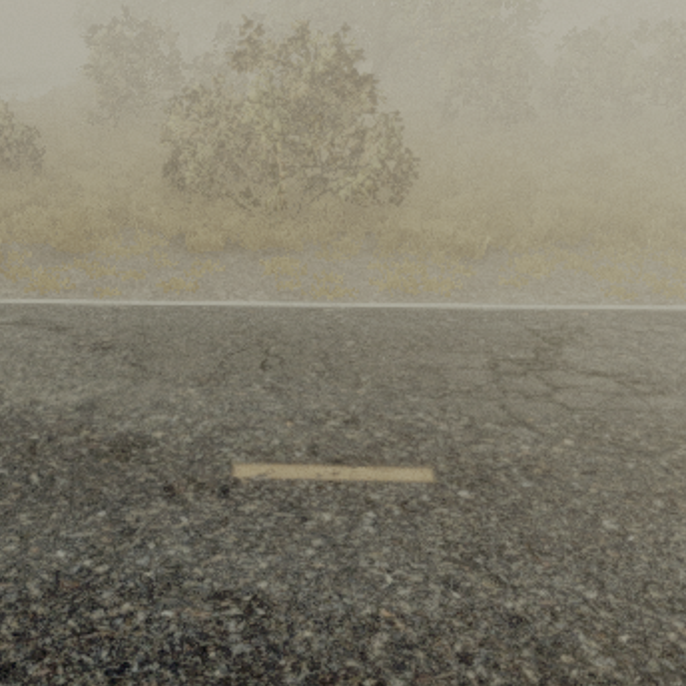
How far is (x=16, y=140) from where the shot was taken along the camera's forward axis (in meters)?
13.9

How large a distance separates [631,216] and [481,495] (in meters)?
7.84

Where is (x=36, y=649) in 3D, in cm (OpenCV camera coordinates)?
(-205, 203, 414)

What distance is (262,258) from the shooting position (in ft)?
35.3

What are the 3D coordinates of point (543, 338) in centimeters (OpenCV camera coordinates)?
(244, -8, 820)

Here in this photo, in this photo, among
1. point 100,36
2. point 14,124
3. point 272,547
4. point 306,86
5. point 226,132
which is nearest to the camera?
point 272,547

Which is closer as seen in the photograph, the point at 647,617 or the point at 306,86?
the point at 647,617

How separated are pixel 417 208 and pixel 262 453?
7993 millimetres

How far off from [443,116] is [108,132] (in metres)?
10.0

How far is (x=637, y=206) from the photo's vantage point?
500 inches

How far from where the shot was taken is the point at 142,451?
586 cm

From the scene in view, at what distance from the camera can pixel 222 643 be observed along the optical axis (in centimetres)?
428

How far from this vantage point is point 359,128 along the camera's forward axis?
457 inches

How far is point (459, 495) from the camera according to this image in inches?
220

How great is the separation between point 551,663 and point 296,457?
2.56 m

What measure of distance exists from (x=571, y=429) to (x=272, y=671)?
375cm

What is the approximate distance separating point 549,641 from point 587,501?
1.48 metres

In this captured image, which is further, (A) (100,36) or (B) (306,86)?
(A) (100,36)

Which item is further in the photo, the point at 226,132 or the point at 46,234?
the point at 226,132

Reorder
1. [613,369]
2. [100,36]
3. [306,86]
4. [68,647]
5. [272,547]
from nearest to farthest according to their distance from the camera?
1. [68,647]
2. [272,547]
3. [613,369]
4. [306,86]
5. [100,36]

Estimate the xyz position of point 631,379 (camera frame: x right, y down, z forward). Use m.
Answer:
(3.11, 0.38, 7.36)

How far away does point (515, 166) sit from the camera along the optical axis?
15.7 m

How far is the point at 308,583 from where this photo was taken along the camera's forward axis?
4.72 m
